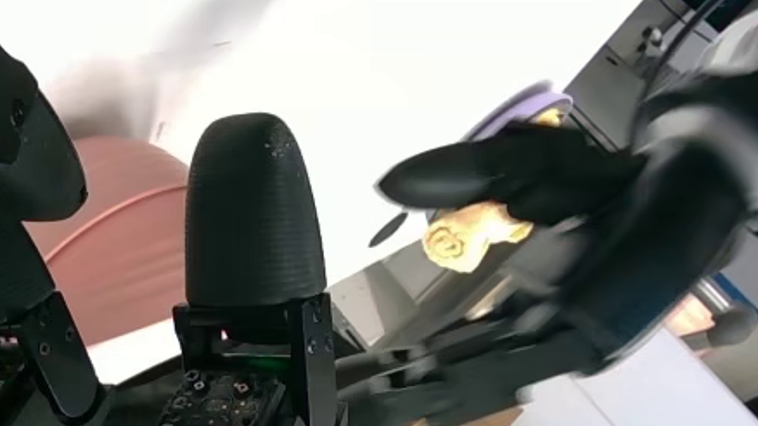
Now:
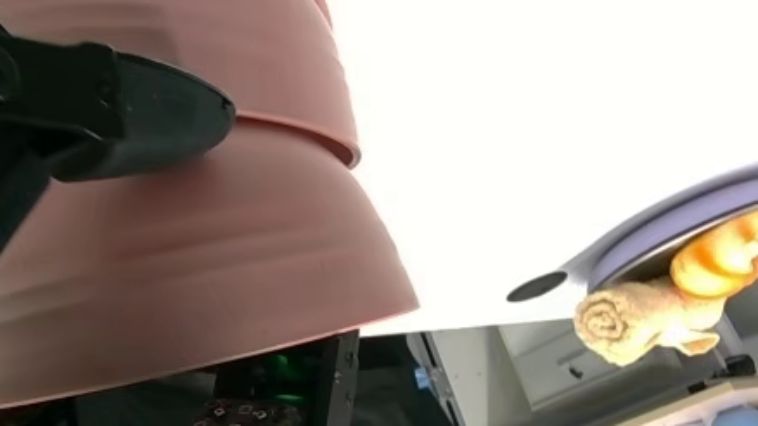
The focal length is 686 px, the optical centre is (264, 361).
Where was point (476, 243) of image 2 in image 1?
[334, 221]
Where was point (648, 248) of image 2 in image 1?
hidden
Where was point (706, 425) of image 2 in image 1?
hidden
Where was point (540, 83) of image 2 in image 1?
[347, 115]
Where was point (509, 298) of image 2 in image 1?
[371, 245]
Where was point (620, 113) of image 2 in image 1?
[406, 107]
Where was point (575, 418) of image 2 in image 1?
[453, 298]
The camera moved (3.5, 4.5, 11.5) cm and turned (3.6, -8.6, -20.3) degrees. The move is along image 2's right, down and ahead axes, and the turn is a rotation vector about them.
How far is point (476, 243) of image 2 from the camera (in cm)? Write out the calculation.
In image 1: (334, 221)
Lens distortion: small
Corrected for the turn = (334, 221) rotated by (-3.6, 8.6, 20.3) degrees = (475, 313)
Shift in y = 313 - 243 = 70 px
Pixels from centre = 313 - 361 = -48 px
Depth = (focal length * move down - pixels from centre * move ahead) / shift = (686 * 4.5 - (-48) * 11.5) / 70 = (3087 - (-552)) / 70 = 3639 / 70 = 52.0 cm
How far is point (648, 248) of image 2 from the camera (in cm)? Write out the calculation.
In image 1: hidden, so can't triangulate
Depth ~ 52.5 cm
